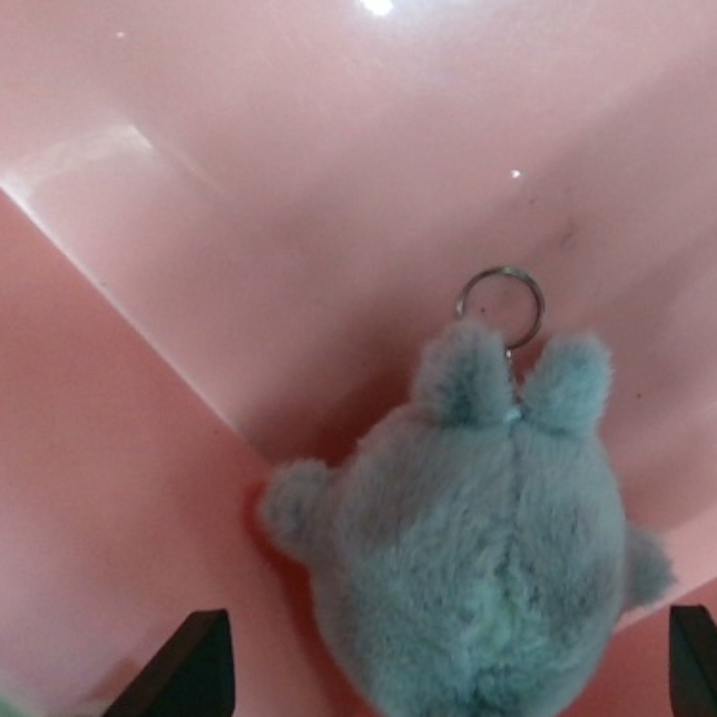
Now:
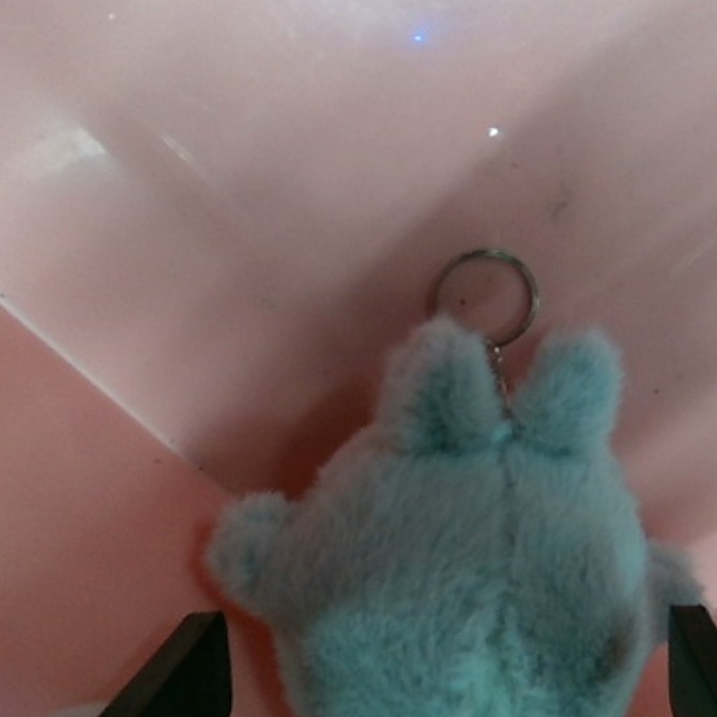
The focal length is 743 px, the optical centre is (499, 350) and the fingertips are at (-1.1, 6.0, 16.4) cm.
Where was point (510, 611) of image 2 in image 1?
[514, 550]
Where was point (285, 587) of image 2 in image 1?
[328, 532]
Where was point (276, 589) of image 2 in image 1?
[319, 535]
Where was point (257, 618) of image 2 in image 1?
[298, 562]
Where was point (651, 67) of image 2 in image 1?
[645, 131]
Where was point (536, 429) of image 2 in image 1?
[540, 411]
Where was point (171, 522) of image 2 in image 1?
[227, 483]
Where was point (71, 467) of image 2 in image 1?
[151, 428]
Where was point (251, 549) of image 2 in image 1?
[298, 503]
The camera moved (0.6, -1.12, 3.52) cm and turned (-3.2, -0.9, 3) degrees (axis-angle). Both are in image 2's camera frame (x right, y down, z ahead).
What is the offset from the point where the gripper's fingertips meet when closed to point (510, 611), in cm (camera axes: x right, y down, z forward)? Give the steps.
Same point in image 1: (514, 550)
Lens distortion: small
With the camera's turn undone = (514, 550) rotated by (3.2, 0.9, -3) degrees = (535, 505)
Shift in y = 505 − 611 = -106 px
Pixels from centre = 505 − 350 = 155 px
Depth = (focal length × move down − pixels from centre × move ahead) ÷ shift = (743 × (-1.12) − 155 × 3.52) ÷ (-106) = (-832.16 − 545.6) ÷ (-106) = -1377.76 ÷ (-106) = 13.0 cm
Right of the camera = (x − centre x) × depth ÷ focal length = (510 − 499) × 13.0 ÷ 743 = 0.2 cm
Down from the camera = (y − centre y) × depth ÷ focal length = (611 − 350) × 13.0 ÷ 743 = 4.6 cm
From the fingertips = (right, down, depth) − fingertips = (0.2, 4.6, 13.0) − (-1.1, 6.0, 16.4) = (1.3, -1.4, -3.4) cm
Would the fingertips close on that exact spot? maybe
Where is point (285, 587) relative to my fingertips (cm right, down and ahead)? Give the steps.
Same point in image 1: (328, 532)
Lens distortion: small
With the camera's turn undone = (328, 532) rotated by (3.2, 0.9, -3) degrees = (351, 496)
Shift in y = 496 − 587 = -91 px
Pixels from centre = 496 − 350 = 146 px
Depth = (focal length × move down − pixels from centre × move ahead) ÷ shift = (743 × (-1.12) − 146 × 3.52) ÷ (-91) = (-832.16 − 513.92) ÷ (-91) = -1346.08 ÷ (-91) = 14.8 cm
Right of the camera = (x − centre x) × depth ÷ focal length = (285 − 499) × 14.8 ÷ 743 = -4.3 cm
Down from the camera = (y − centre y) × depth ÷ focal length = (587 − 350) × 14.8 ÷ 743 = 4.7 cm
From the fingertips = (right, down, depth) − fingertips = (-4.3, 4.7, 14.8) − (-1.1, 6.0, 16.4) = (-3.2, -1.3, -1.6) cm
Would the fingertips close on that exact spot? maybe
